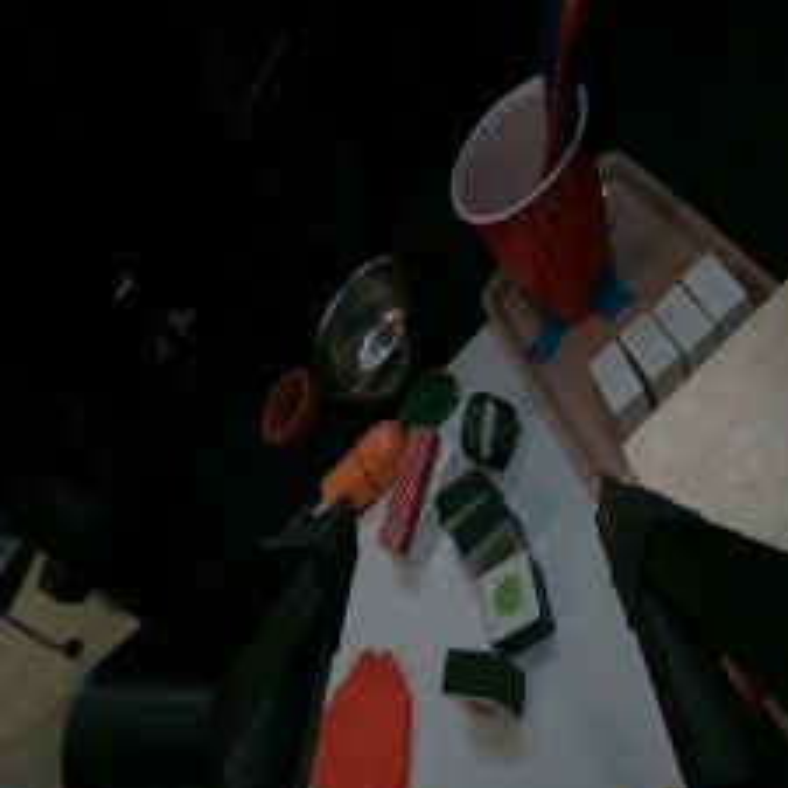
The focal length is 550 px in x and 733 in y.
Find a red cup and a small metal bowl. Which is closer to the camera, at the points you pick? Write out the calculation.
Red cup: pixel (548, 236), depth ≈ 35.5 cm
Small metal bowl: pixel (362, 348), depth ≈ 55.4 cm
Comparison: 35.5 < 55.4
Answer: red cup
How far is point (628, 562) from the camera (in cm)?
12.9
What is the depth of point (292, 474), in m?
0.562
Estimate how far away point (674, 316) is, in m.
0.323
